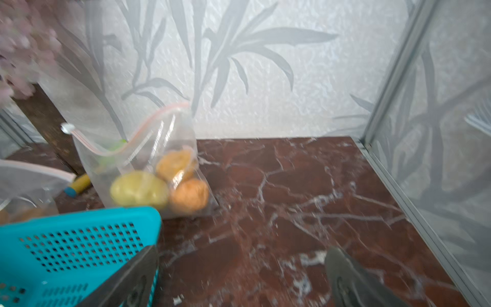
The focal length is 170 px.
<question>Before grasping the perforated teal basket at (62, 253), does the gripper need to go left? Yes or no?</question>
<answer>Yes</answer>
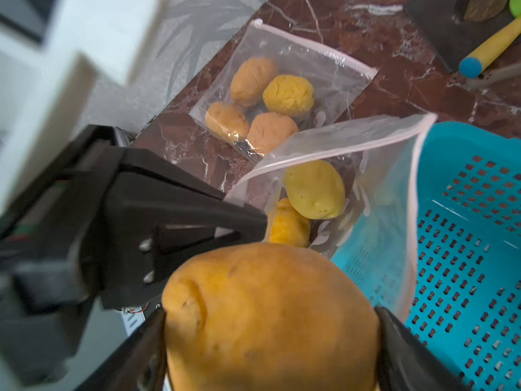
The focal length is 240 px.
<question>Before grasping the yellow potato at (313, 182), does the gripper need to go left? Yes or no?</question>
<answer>No</answer>
